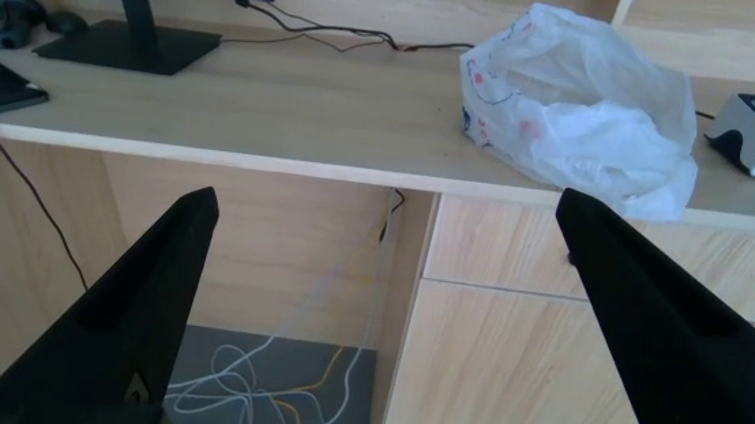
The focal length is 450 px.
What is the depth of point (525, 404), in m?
0.687
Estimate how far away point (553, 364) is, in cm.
62.5
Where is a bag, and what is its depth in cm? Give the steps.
Location: (581, 113)
Edge pixels: (462, 57), (690, 150)
Span in pixels = √((690 − 462)² + (150 − 57)²) = 246 px
Physical span ≈ 23.7 cm
Distance from the camera = focal length × physical span ÷ span in pixels = 450 × 23.7 ÷ 246 = 43.4 cm
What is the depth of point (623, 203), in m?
0.408
